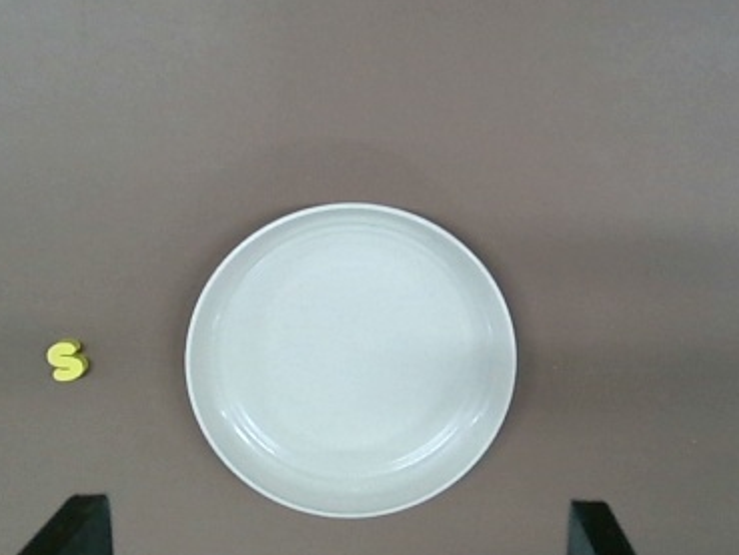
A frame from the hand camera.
Can you tell how far pixel (525, 143) is from the camera? No need to be exact.
about 46 centimeters
Distance, pixel (661, 107) to pixel (177, 351)? No need to be exact.
about 33 centimeters
Tell me the distance between the camera and pixel (639, 315). No need to be exact.
about 49 centimeters
How far into the scene is pixel (177, 351), counting from the camera? No need to be exact.
about 49 centimeters
Please verify whether the lens is less than 100 centimeters from pixel (431, 51). Write 1 for yes and 0 for no.
1
